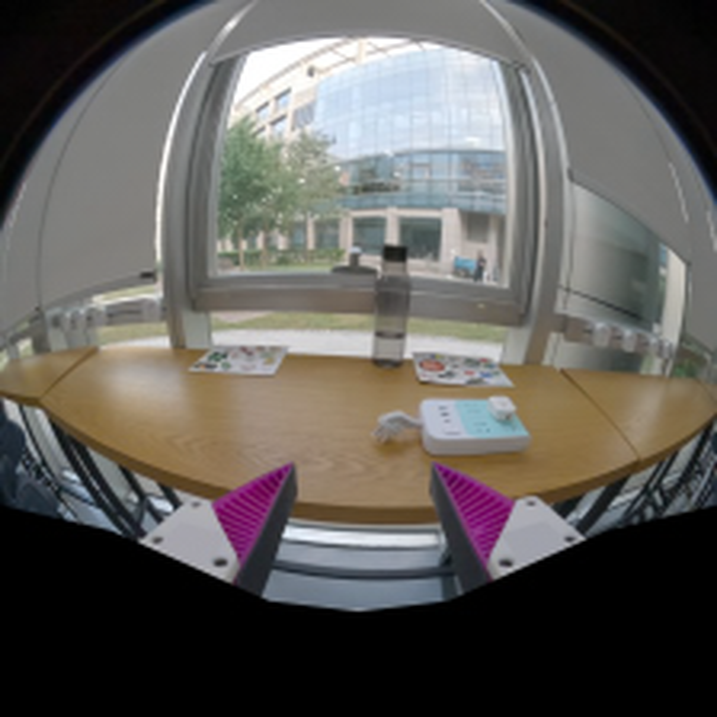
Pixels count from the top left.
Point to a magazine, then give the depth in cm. (x=459, y=369), 59 cm
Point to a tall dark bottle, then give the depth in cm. (x=392, y=308), 54 cm
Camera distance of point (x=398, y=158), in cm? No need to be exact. I'd say 57 cm.
